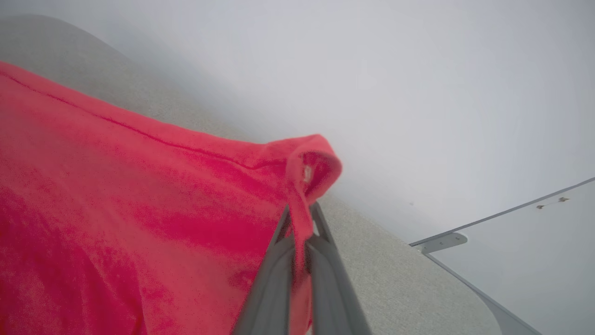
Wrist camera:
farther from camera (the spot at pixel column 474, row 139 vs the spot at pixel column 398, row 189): The spot at pixel column 398, row 189.
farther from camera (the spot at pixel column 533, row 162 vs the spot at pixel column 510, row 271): The spot at pixel column 510, row 271.
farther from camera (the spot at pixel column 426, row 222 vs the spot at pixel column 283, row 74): The spot at pixel column 426, row 222.
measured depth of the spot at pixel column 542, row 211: 396 millimeters.
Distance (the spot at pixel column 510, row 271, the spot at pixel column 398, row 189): 389 millimeters.
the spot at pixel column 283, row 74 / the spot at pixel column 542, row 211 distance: 530 millimeters.
